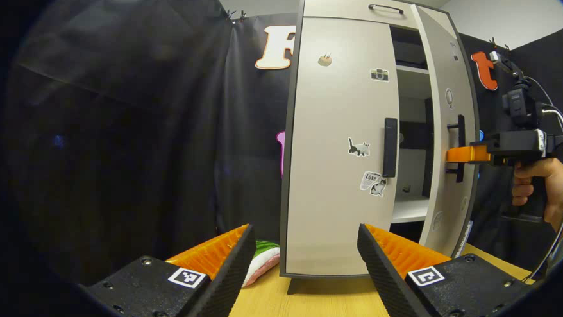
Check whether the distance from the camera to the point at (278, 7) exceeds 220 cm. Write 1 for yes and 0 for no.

0

